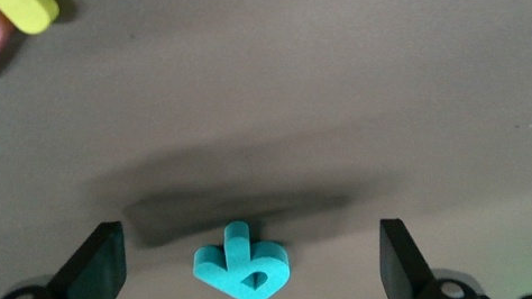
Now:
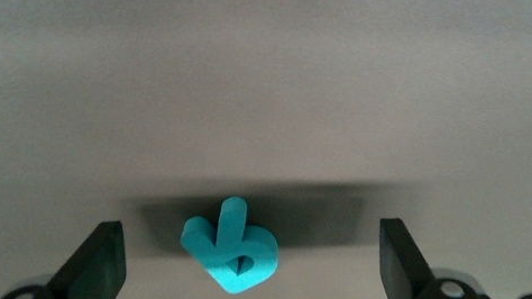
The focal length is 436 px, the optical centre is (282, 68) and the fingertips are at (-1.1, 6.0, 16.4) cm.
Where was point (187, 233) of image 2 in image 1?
[198, 264]
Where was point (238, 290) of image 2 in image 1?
out of view
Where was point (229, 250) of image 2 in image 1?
[241, 270]
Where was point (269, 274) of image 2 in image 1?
[284, 282]
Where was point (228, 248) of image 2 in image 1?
[239, 269]
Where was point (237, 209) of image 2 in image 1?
[239, 233]
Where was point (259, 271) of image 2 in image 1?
[274, 281]
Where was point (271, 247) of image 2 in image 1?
[280, 259]
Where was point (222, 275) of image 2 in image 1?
[240, 292]
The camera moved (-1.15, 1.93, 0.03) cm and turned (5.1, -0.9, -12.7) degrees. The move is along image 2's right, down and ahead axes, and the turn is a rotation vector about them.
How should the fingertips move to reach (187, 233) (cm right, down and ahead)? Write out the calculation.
In image 1: (198, 264)
Lens distortion: small
With the camera's turn undone = (198, 264) rotated by (-5.1, 0.9, 12.7) degrees = (155, 288)
Shift in y = 288 - 233 = 55 px
Pixels from centre = 288 - 68 = 220 px
Depth = (focal length * move down - pixels from centre * move ahead) / shift = (436 * 1.93 - 220 * 0.03) / 55 = (841.48 - 6.6) / 55 = 834.88 / 55 = 15.2 cm
Right of the camera = (x - centre x) * depth / focal length = (187 - 282) * 15.2 / 436 = -3.3 cm
Down from the camera = (y - centre y) * depth / focal length = (233 - 68) * 15.2 / 436 = 5.8 cm
Offset = (right, down, depth) - fingertips = (-3.3, 5.8, 15.2) - (-1.1, 6.0, 16.4) = (-2.2, -0.2, -1.2) cm
Between the fingers? maybe
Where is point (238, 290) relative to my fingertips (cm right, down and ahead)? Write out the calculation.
In image 1: out of view, so can't triangulate
Depth by eye: about 15.8 cm
Right of the camera = (x - centre x) * depth / focal length = (238 - 282) * 15.8 / 436 = -1.6 cm
Down from the camera = (y - centre y) * depth / focal length = (290 - 68) * 15.8 / 436 = 8.0 cm
Offset = (right, down, depth) - fingertips = (-1.6, 8.0, 15.8) - (-1.1, 6.0, 16.4) = (-0.5, 2.0, -0.6) cm
Between the fingers? no
